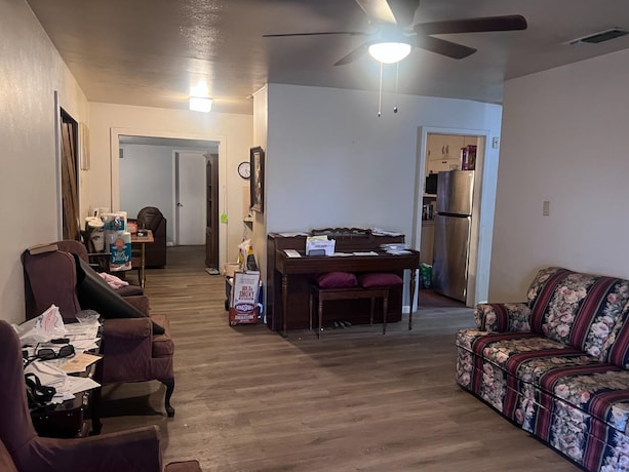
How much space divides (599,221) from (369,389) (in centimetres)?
199

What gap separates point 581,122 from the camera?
3.36m

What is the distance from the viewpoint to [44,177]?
2.97 meters

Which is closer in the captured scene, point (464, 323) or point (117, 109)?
point (464, 323)

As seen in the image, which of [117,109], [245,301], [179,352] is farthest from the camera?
[117,109]

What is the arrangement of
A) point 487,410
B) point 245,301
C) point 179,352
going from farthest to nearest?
point 245,301 → point 179,352 → point 487,410

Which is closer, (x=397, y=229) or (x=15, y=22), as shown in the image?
(x=15, y=22)

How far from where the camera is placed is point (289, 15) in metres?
2.54

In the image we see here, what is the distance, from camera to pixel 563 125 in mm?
3510

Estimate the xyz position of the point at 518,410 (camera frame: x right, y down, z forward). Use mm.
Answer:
(1213, 1040, 2727)

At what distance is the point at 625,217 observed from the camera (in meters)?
3.04

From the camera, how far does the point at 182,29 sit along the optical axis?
2788 mm

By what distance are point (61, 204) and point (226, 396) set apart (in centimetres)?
194

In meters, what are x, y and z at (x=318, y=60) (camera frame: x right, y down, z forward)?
(0.03, -1.34, 3.46)

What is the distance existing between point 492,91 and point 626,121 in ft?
5.39

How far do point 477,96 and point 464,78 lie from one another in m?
0.93

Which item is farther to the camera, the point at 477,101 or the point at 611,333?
the point at 477,101

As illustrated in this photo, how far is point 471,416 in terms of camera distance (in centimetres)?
288

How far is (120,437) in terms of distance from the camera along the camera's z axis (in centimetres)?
149

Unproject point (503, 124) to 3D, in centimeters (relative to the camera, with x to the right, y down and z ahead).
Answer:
(169, -100, 411)

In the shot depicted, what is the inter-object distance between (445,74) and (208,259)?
503 cm

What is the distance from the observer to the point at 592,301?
9.35 feet

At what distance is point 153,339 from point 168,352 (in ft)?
0.42
